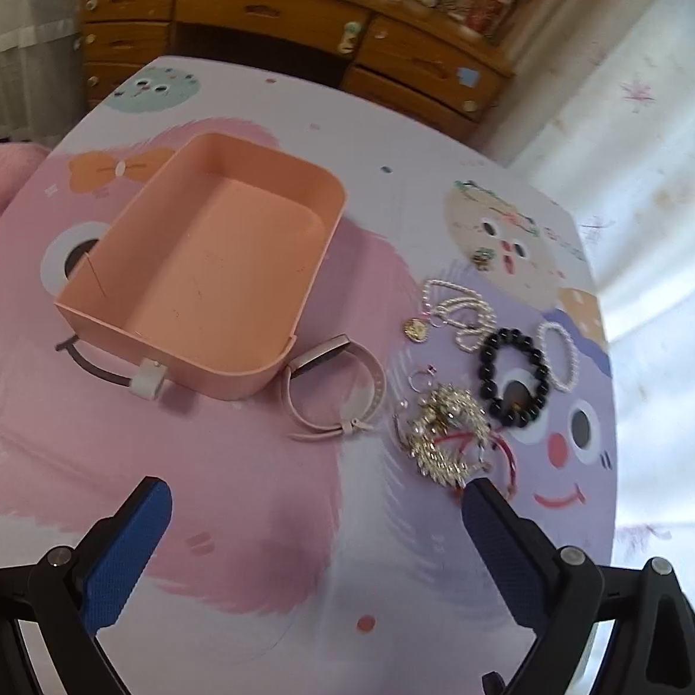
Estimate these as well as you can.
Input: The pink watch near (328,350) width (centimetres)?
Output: The pink watch near (328,350) has a width of 7.0 centimetres.
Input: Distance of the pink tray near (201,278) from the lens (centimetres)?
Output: The pink tray near (201,278) has a depth from the camera of 23.7 centimetres.
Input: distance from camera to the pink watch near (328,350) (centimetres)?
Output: The pink watch near (328,350) has a depth from the camera of 22.9 centimetres.
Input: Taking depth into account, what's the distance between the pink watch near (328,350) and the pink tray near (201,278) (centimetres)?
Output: Between the pink watch near (328,350) and the pink tray near (201,278), the distance is 10.2 centimetres.
